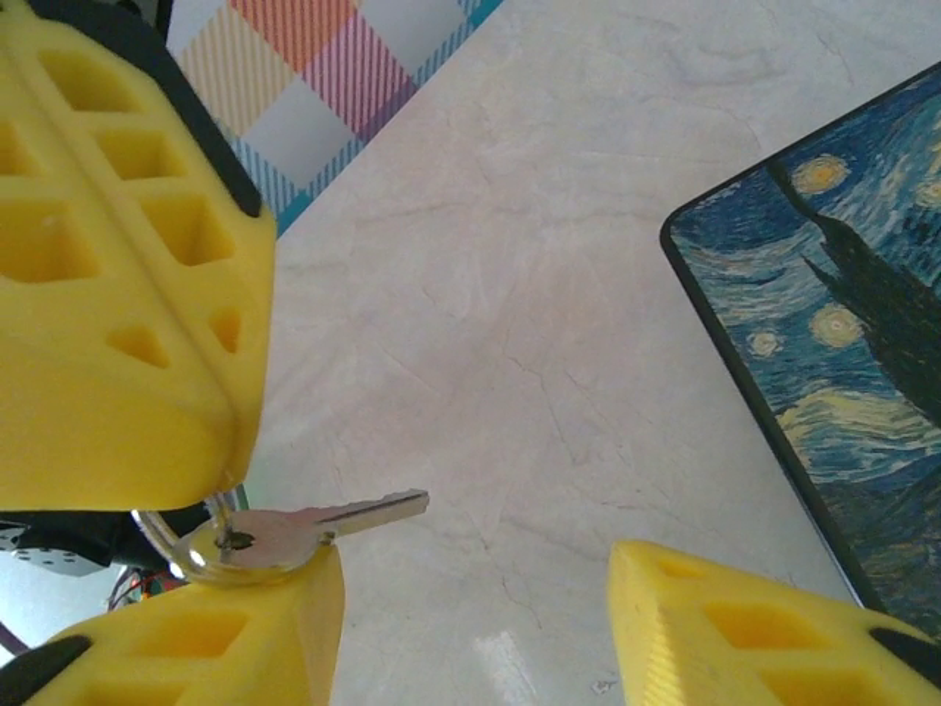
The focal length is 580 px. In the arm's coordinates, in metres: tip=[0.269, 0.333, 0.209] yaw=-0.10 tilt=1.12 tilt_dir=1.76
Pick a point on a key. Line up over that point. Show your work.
Key: at (333, 519)
Spot straight below the gripper: (716, 665)
Error right in the image ≈ -0.016 m
Error up in the image ≈ 0.006 m
Image right, in the arm's axes = (cos(yaw), sin(yaw)) = (cos(-0.10), sin(-0.10)) = (0.995, -0.100)
Image up, in the arm's axes = (-sin(yaw), cos(yaw)) = (0.100, 0.995)
Move = error right * image right + error up * image up = -0.016 * (0.995, -0.100) + 0.006 * (0.100, 0.995) = (-0.015, 0.008) m
Target = tip + move = (0.269, 0.333) + (-0.015, 0.008) = (0.254, 0.341) m
Distance to move = sqrt((-0.015)^2 + 0.008^2) = 0.017 m
Lined up to begin with (within 0.02 m)? 0.017 < 0.02, so yes
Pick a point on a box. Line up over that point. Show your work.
Box: at (824, 353)
Spot straight below the gripper: (716, 665)
Error right in the image ≈ 0.069 m
Error up in the image ≈ 0.078 m
Image right, in the arm's axes = (cos(yaw), sin(yaw)) = (cos(-0.10), sin(-0.10)) = (0.995, -0.100)
Image up, in the arm's axes = (-sin(yaw), cos(yaw)) = (0.100, 0.995)
Move = error right * image right + error up * image up = 0.069 * (0.995, -0.100) + 0.078 * (0.100, 0.995) = (0.076, 0.071) m
Target = tip + move = (0.269, 0.333) + (0.076, 0.071) = (0.345, 0.404) m
Distance to move = sqrt(0.076^2 + 0.071^2) = 0.104 m
Lined up to begin with (within 0.02 m)? 0.104 >= 0.02, so no
